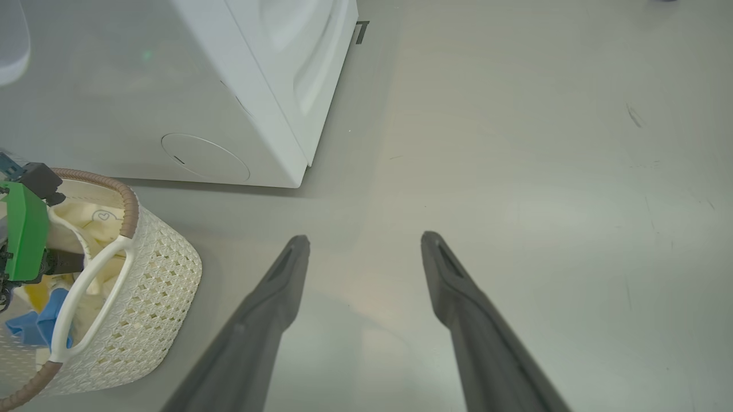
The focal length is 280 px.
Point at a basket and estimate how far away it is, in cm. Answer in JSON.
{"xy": [121, 351], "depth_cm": 26.8}
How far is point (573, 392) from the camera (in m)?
0.27
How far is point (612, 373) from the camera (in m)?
0.27
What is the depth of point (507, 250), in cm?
34.3
